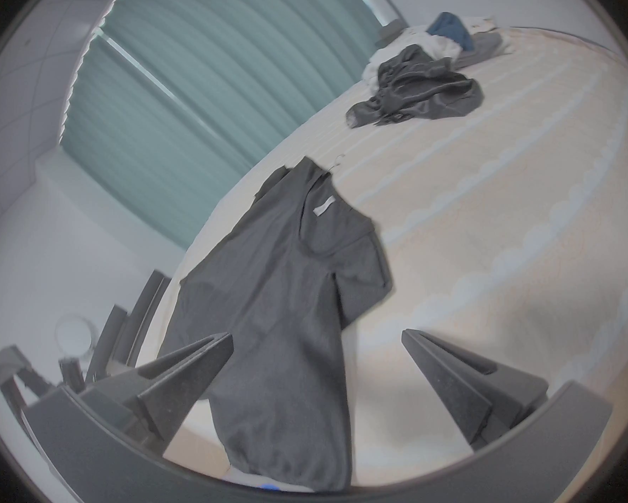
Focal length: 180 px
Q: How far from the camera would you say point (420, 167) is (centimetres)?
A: about 17.1 cm
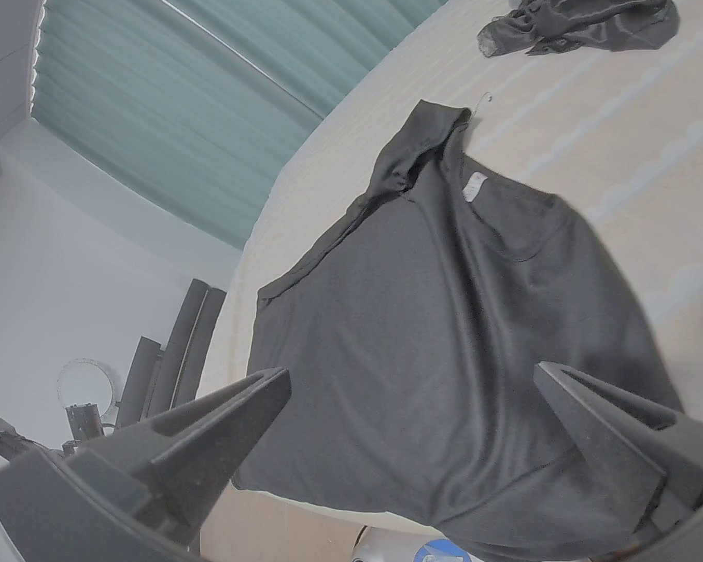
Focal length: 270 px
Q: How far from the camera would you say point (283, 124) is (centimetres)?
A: about 161.4 cm
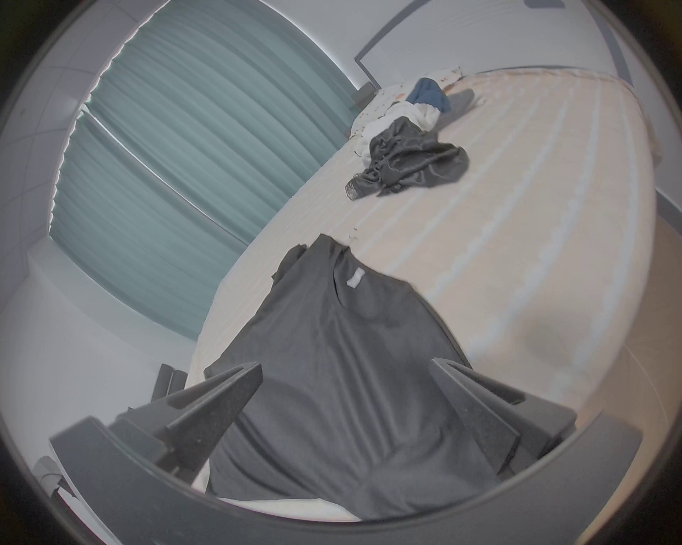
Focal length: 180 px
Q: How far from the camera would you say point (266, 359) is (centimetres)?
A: about 31.7 cm
